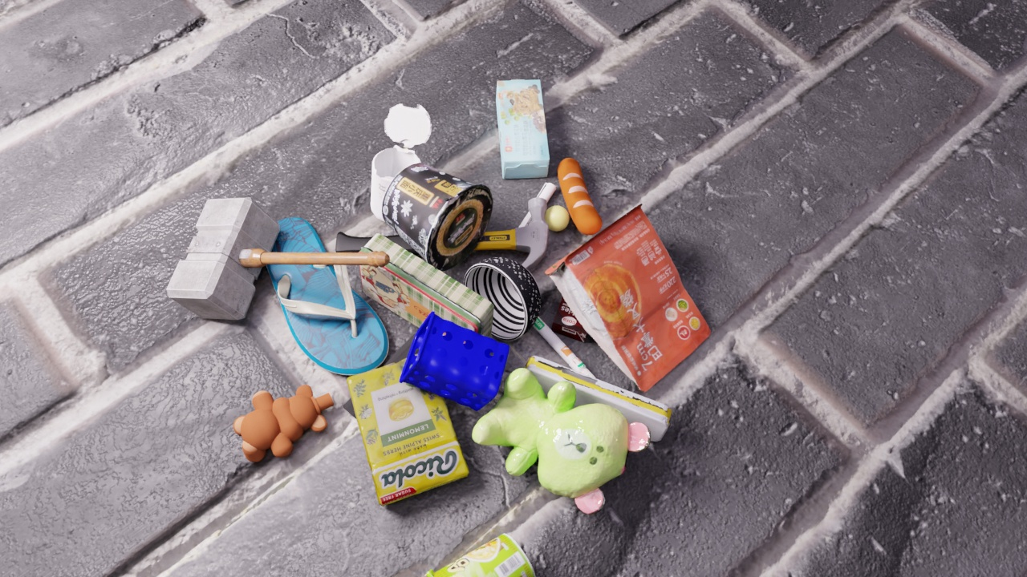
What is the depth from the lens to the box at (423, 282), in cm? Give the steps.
Edges: (361, 250), (490, 331)
Actual size parallel to the image plane ~ 21.5 cm
Size in pixels = sqrt((490 - 361)**2 + (331 - 250)**2) = 152 px
Focal length ~ 740 px
Depth = focal length * actual size / size in pixels = 740 * 21.5 / 152 = 104.7 cm
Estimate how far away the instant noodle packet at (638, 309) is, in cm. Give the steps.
Edges: (592, 237), (680, 363)
Actual size parallel to the image plane ~ 21.9 cm
Size in pixels = sqrt((680 - 592)**2 + (363 - 237)**2) = 154 px
Depth = focal length * actual size / size in pixels = 740 * 21.9 / 154 = 105.2 cm
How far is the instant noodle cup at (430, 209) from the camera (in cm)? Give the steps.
Edges: (382, 200), (483, 235)
Actual size parallel to the image plane ~ 15.3 cm
Size in pixels = sqrt((483 - 382)**2 + (235 - 200)**2) = 107 px
Depth = focal length * actual size / size in pixels = 740 * 15.3 / 107 = 105.8 cm
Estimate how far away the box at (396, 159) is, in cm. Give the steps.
Edges: (419, 104), (375, 217)
Actual size parallel to the image plane ~ 18.4 cm
Size in pixels = sqrt((419 - 375)**2 + (217 - 104)**2) = 121 px
Depth = focal length * actual size / size in pixels = 740 * 18.4 / 121 = 112.5 cm
